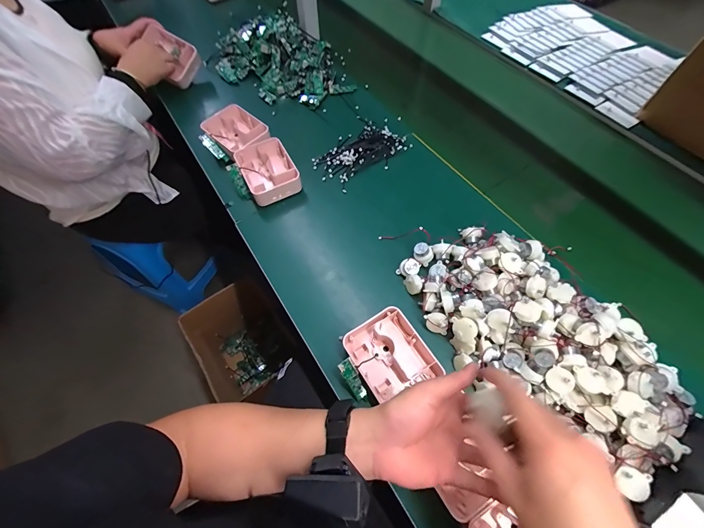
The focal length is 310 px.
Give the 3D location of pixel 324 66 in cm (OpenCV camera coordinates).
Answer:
(-6.9, -49.2, 76.3)

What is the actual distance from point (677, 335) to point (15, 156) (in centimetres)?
116.7

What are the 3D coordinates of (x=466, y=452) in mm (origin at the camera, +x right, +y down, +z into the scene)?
(116, 190, 309)

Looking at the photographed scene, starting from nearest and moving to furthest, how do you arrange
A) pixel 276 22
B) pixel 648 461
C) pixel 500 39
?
pixel 648 461, pixel 276 22, pixel 500 39

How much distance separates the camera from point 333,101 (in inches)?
28.94

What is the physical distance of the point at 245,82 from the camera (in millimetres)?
779

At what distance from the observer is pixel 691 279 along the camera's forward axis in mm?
482

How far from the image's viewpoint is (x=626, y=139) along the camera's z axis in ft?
2.295

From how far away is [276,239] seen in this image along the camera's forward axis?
574 millimetres

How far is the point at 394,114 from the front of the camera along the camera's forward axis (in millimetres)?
723

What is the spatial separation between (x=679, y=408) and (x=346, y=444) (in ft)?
1.425

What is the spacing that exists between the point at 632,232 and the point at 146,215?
3.586ft

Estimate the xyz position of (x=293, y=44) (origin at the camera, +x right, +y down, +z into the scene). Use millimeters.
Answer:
(-146, -545, 762)

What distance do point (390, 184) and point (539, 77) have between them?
0.530 metres

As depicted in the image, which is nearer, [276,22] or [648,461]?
[648,461]

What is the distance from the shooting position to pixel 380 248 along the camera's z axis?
1.818 ft

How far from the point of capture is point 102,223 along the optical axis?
80.5cm

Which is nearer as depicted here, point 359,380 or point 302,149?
point 359,380

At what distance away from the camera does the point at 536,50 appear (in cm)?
82.3

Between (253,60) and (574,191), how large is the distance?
0.801m

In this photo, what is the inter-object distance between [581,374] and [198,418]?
474mm

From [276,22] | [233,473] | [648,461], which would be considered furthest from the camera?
[276,22]

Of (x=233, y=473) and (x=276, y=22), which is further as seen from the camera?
(x=276, y=22)
